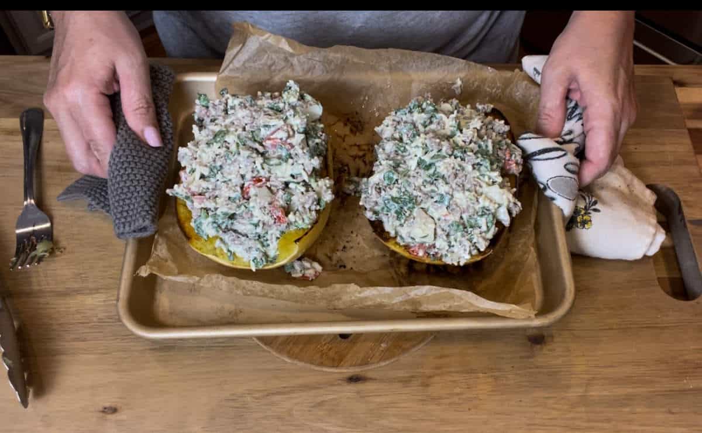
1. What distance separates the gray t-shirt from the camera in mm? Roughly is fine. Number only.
894
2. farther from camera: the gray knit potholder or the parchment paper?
parchment paper
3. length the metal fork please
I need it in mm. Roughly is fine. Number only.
161
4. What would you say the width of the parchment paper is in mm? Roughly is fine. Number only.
294
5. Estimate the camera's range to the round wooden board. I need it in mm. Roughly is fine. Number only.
754
